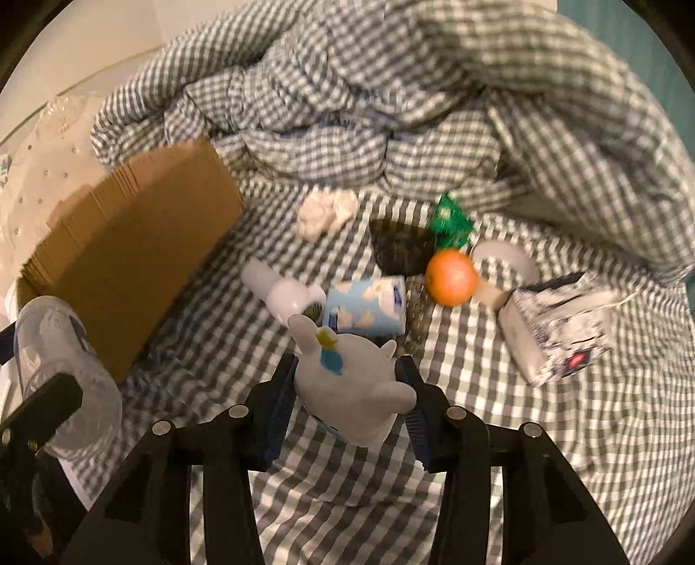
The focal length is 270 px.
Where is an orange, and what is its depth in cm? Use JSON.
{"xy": [450, 275], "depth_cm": 23.5}
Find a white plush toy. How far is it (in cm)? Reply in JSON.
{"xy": [346, 383], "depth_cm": 8.7}
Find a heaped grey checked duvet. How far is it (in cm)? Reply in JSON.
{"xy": [493, 102], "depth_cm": 22.9}
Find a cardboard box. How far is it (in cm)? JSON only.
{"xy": [126, 242], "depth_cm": 17.5}
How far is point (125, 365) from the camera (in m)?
0.176
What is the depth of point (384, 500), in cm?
15.3
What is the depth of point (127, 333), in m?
0.181
